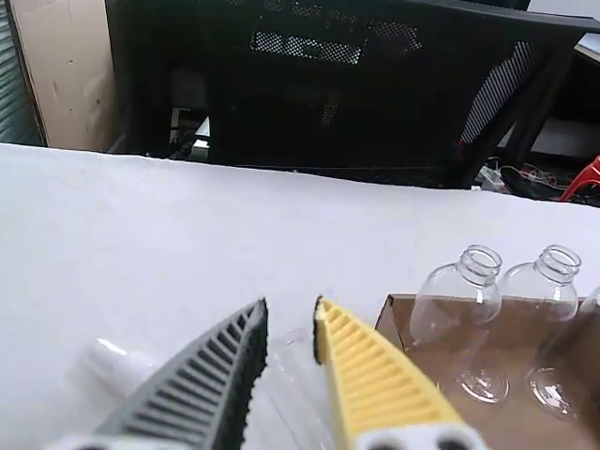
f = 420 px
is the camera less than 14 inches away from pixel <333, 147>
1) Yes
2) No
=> 2)
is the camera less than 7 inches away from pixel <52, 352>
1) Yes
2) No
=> 2)
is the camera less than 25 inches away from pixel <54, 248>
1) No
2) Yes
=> 2)
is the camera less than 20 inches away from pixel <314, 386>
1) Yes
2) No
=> 1)
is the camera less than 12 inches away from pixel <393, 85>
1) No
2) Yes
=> 1)
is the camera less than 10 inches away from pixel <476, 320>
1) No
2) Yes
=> 2)
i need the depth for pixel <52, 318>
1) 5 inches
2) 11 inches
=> 2)
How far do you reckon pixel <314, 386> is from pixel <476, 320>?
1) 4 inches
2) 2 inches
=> 1)
